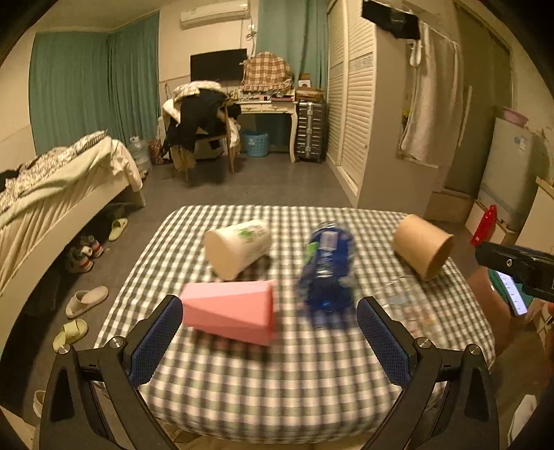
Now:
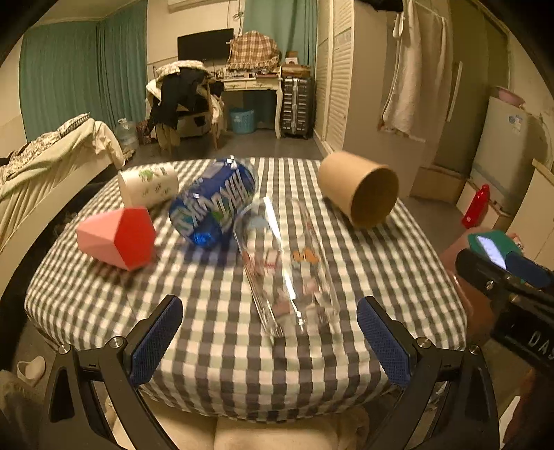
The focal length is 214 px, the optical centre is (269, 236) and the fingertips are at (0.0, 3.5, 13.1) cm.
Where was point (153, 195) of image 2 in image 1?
[254, 256]
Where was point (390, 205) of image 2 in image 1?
[444, 260]
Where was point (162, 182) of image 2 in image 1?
[263, 242]
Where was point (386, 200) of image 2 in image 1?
[442, 256]
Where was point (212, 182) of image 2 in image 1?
[339, 257]
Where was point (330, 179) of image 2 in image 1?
[407, 243]
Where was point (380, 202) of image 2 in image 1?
[440, 260]
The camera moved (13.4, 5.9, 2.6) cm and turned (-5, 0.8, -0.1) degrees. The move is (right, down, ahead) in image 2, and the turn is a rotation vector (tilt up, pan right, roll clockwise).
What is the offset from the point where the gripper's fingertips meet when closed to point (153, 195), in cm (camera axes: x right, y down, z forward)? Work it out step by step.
Match in image 1: (254, 256)
Lens distortion: too large to triangulate
Depth by eye ≈ 26.0 cm
Right of the camera ≈ -15.9 cm
Down from the camera ≈ -5.8 cm
Offset = (right, down, depth) - fingertips = (-15.9, -5.8, 26.0) - (0.0, 3.5, 13.1) = (-15.9, -9.3, 12.9) cm
Between the fingers? no
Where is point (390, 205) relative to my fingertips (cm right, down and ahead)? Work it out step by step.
Match in image 1: (444, 260)
Lens distortion: too large to triangulate
Depth by eye ≈ 25.7 cm
Right of the camera ≈ 16.7 cm
Down from the camera ≈ -4.3 cm
Offset = (right, down, depth) - fingertips = (16.7, -4.3, 25.7) - (0.0, 3.5, 13.1) = (16.7, -7.8, 12.6) cm
Between the fingers? no
